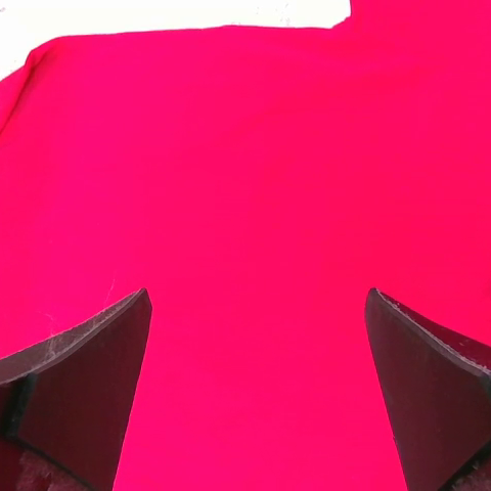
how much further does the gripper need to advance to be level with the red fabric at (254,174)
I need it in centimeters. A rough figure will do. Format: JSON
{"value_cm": 14}
